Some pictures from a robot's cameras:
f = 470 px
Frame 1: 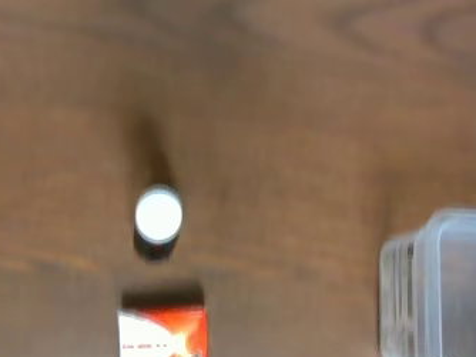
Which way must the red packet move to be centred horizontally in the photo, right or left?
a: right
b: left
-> a
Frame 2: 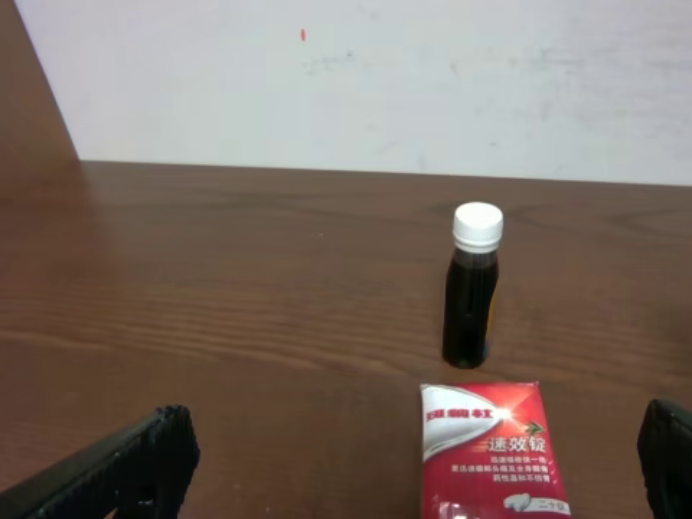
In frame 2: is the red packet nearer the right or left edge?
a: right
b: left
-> a
